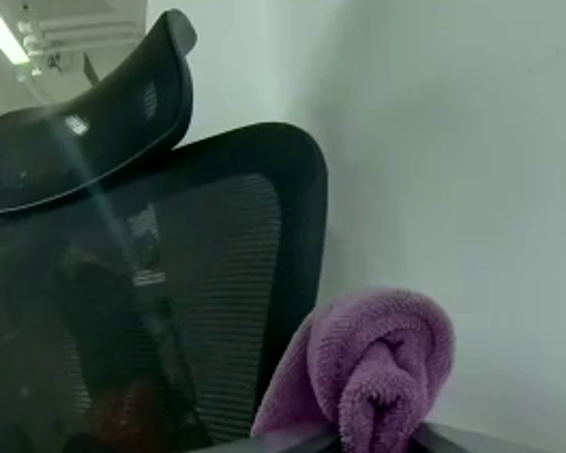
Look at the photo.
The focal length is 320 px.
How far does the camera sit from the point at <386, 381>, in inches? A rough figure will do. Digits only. 3
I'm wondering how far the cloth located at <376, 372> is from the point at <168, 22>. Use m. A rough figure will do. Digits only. 0.32
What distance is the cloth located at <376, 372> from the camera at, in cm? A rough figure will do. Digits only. 9
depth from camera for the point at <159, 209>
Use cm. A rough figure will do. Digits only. 29
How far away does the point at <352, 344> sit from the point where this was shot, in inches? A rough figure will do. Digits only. 4
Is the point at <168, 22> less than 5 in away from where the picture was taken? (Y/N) N
